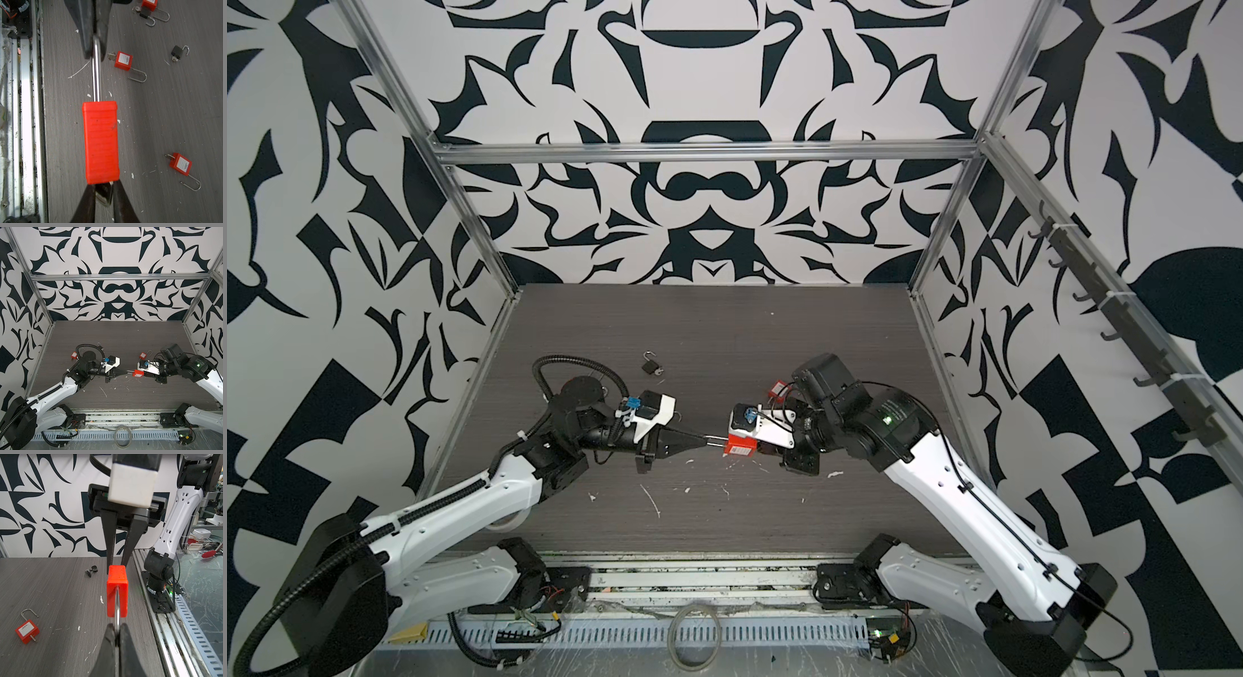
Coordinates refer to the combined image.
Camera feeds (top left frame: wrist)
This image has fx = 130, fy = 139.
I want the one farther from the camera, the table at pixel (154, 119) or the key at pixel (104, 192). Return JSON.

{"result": "table"}

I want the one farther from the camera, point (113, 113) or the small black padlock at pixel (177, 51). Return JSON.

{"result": "small black padlock at pixel (177, 51)"}

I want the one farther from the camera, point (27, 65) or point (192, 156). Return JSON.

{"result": "point (192, 156)"}

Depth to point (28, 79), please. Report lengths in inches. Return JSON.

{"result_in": 12.5}

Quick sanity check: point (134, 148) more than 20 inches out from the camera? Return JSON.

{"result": false}

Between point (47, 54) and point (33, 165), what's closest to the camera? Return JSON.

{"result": "point (33, 165)"}

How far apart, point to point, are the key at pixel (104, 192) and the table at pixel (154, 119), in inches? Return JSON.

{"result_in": 12.4}

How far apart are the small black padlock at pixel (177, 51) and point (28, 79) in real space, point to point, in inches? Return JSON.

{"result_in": 17.7}

